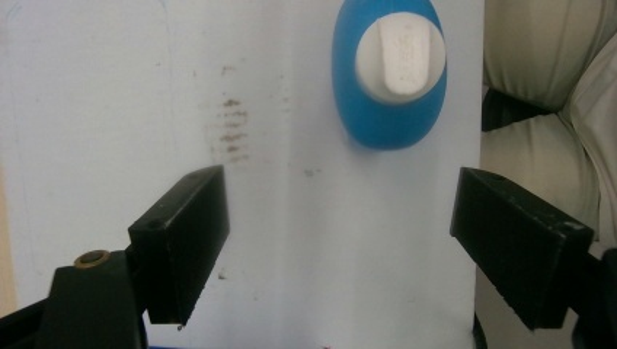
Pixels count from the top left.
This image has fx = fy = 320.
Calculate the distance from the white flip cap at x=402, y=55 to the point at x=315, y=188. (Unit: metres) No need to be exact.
0.21 m
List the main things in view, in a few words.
Blue bottle with white cap, white surface, black gripper fingers, beige fabric
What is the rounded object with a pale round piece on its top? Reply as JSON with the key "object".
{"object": "bottle with a cap"}
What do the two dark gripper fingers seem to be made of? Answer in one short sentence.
They look like they are made of black plastic or rubber.
